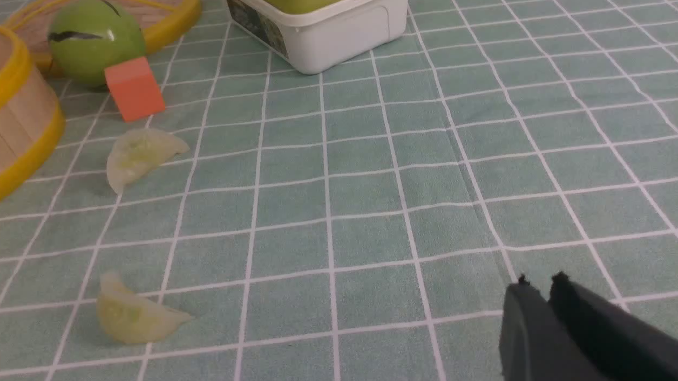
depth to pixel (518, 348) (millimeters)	87
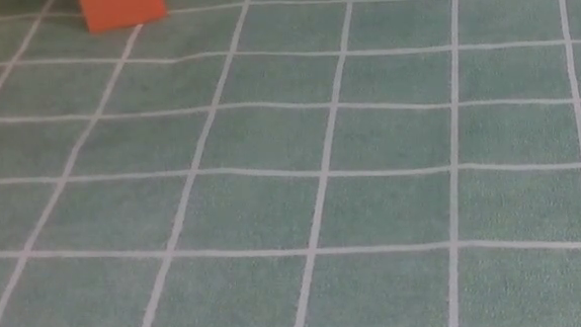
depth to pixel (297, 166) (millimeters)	345
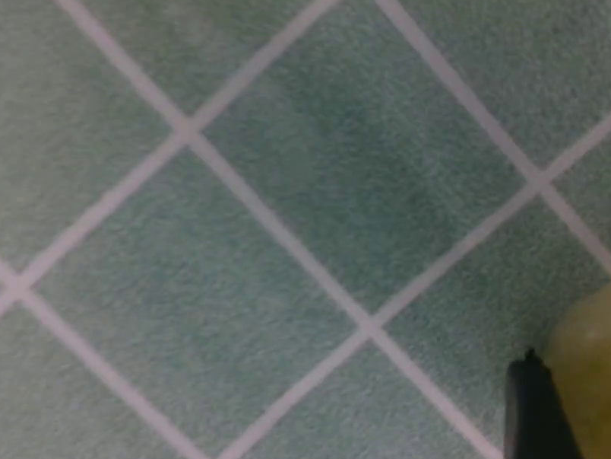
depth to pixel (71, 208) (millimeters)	126
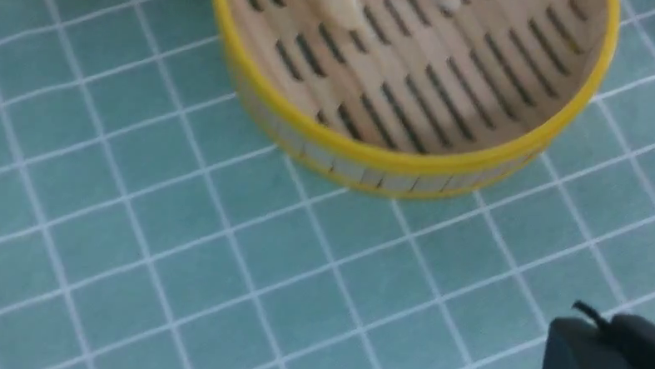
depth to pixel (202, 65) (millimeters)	459
